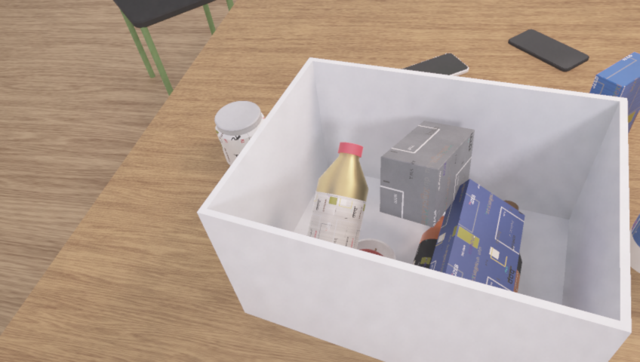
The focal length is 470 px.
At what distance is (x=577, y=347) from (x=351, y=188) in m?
0.274

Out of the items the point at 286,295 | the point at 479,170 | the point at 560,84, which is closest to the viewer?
the point at 286,295

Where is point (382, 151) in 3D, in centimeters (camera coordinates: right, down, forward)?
(9.8, -4.7, 74.4)

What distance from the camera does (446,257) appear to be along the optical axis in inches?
20.47

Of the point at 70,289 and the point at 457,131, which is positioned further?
the point at 70,289

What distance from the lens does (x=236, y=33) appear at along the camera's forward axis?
120.0cm

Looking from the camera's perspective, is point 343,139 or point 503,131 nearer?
point 503,131

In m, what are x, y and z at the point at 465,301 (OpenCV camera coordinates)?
(0.129, 0.107, 0.417)

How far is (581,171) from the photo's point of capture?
626mm

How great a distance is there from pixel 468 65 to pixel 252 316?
68.3cm

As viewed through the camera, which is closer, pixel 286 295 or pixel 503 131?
pixel 286 295

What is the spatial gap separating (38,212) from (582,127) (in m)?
1.919

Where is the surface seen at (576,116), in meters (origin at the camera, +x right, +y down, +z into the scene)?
(0.311, -0.078, 0.572)

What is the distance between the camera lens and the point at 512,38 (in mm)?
1027

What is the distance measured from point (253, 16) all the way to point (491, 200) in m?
0.901

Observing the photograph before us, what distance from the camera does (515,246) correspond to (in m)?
0.562

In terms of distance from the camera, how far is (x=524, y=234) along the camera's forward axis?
685 mm

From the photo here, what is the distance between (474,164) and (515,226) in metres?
0.139

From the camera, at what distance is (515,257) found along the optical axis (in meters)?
0.553

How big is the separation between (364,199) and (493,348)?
0.214m

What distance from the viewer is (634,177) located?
0.737m

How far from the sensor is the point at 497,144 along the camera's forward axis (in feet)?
2.123

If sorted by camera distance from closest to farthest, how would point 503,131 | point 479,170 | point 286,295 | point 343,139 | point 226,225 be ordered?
point 226,225
point 286,295
point 503,131
point 479,170
point 343,139
